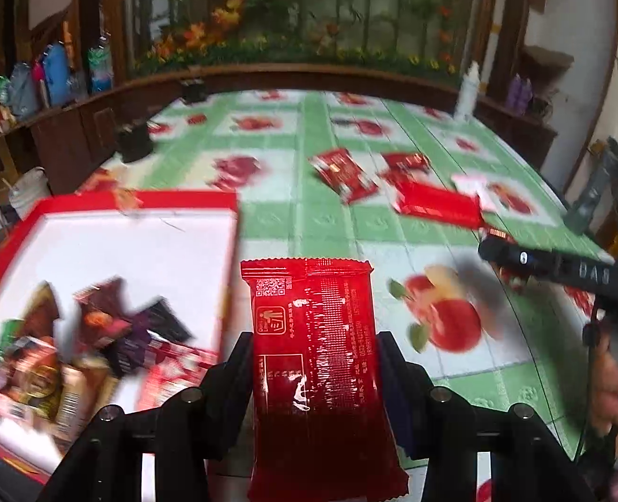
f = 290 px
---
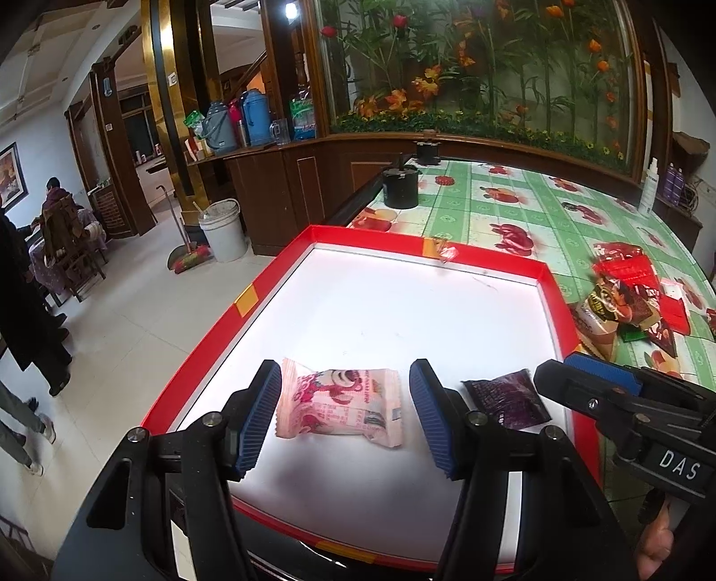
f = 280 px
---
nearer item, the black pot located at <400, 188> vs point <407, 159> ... The black pot located at <400, 188>
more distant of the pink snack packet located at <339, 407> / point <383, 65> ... Point <383, 65>
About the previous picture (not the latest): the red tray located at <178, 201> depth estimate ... 26.1 cm
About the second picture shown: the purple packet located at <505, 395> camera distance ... 13.6 cm
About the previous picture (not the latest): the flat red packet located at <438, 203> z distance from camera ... 30.0 cm
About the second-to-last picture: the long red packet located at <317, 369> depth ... 11.0 cm
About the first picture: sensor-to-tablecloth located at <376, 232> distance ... 27.8 cm
